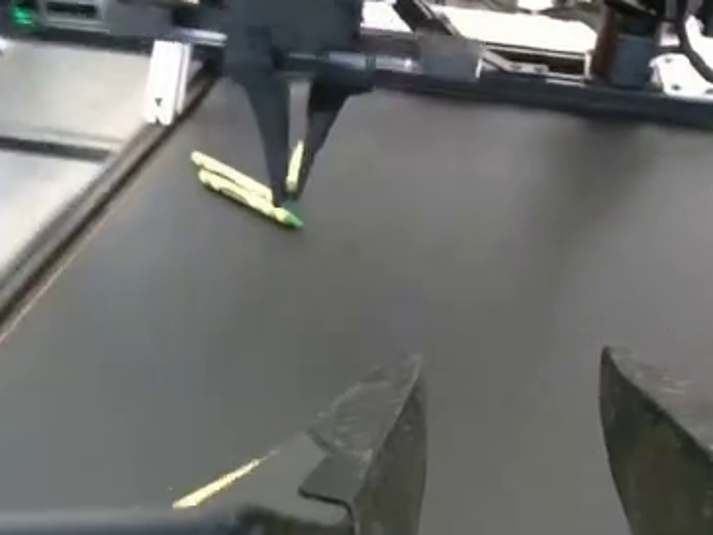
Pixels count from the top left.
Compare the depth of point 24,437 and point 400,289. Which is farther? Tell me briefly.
Of point 24,437 and point 400,289, the more remote from the camera is point 400,289.
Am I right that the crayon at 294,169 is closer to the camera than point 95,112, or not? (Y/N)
Y
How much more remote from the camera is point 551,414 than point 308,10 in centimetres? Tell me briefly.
The range offset of point 551,414 beyond point 308,10 is 4.6 cm.
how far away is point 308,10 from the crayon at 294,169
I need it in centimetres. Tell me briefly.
The straight-line distance between the crayon at 294,169 and point 308,10 is 10.6 cm.
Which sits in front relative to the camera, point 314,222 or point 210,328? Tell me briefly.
Of point 314,222 and point 210,328, the lower depth value goes to point 210,328.
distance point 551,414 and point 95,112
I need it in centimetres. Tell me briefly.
Straight-line distance, point 551,414 to point 95,112: 43.8 cm.
